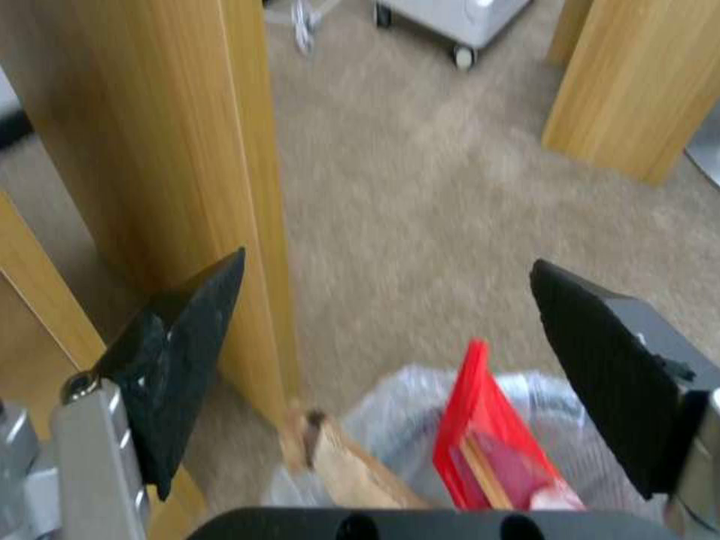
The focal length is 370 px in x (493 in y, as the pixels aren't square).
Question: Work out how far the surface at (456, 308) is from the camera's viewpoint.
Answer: It's 561 millimeters away.

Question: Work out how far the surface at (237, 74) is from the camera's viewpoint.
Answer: It's 203 millimeters away.

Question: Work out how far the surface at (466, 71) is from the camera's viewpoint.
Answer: It's 934 millimeters away.

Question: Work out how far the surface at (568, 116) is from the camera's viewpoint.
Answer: It's 737 millimeters away.

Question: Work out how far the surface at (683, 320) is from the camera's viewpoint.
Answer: It's 571 millimeters away.

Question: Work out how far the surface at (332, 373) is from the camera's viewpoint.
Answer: It's 495 millimeters away.

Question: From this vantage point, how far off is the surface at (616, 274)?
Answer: That's 612 millimeters.

